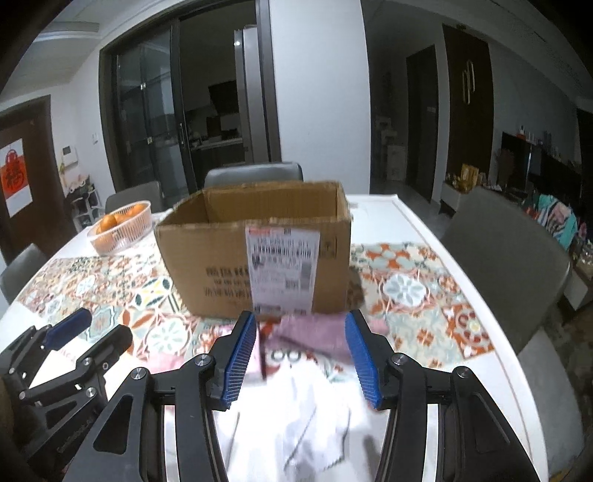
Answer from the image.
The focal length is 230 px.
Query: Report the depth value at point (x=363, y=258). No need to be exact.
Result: 412 mm.
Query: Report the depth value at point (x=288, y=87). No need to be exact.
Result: 1126 mm.
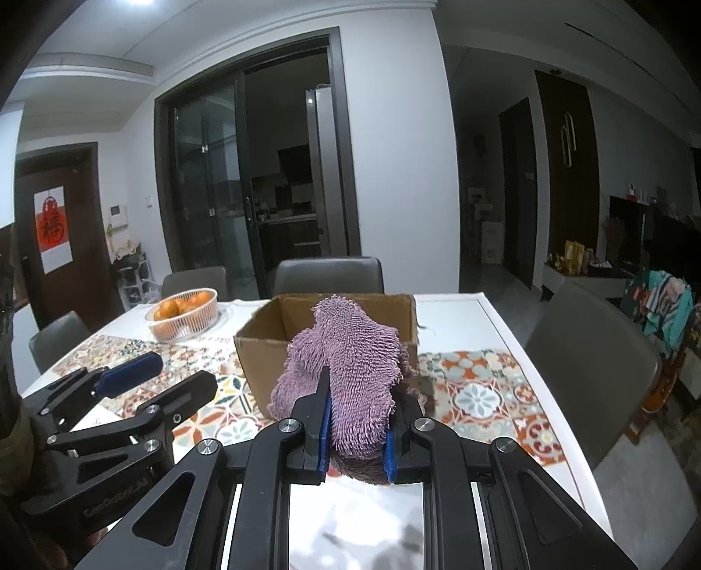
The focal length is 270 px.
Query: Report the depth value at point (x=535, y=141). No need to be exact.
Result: 1859 mm.
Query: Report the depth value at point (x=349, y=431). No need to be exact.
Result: 85 mm.
